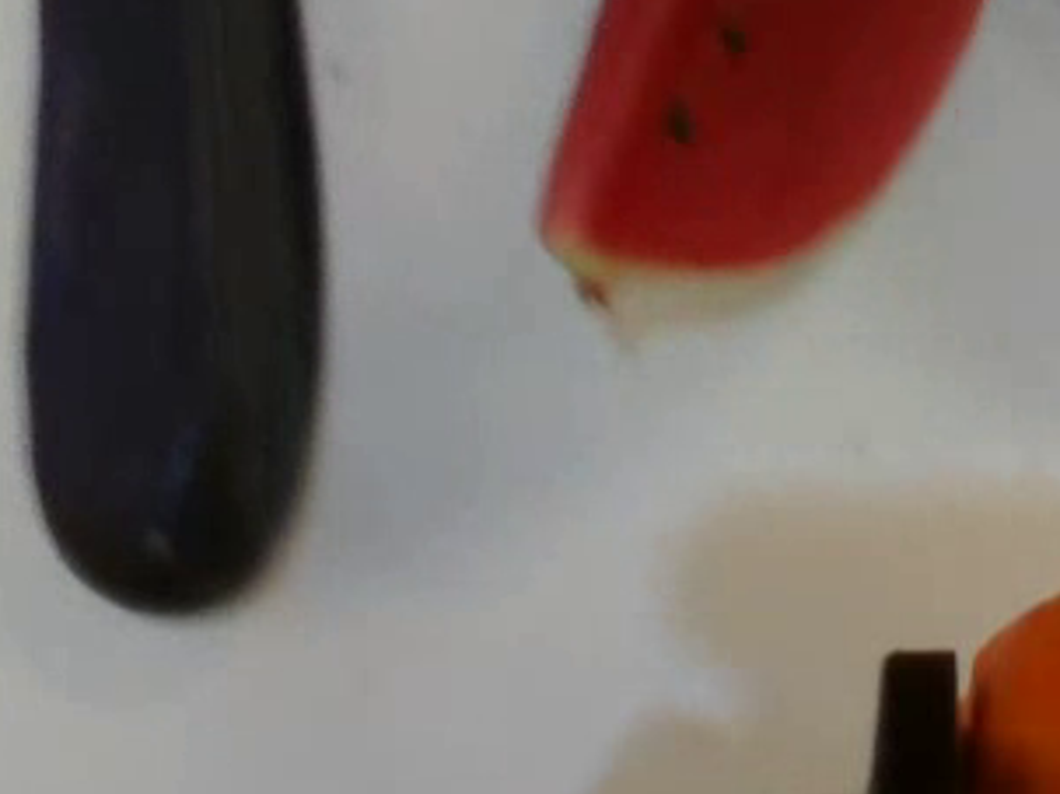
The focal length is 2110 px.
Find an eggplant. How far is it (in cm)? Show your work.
Position in the image: (180, 194)
Edges: (40, 81), (306, 78)
Size in pixels = sqrt((306 - 40)**2 + (81 - 78)**2) = 266 px
Physical size ~ 4.3 cm
Distance from the camera = focal length * physical size / size in pixels = 2110 * 4.3 / 266 = 34.1 cm
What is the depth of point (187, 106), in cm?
34.2
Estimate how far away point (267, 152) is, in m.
0.35
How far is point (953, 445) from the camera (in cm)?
34.1
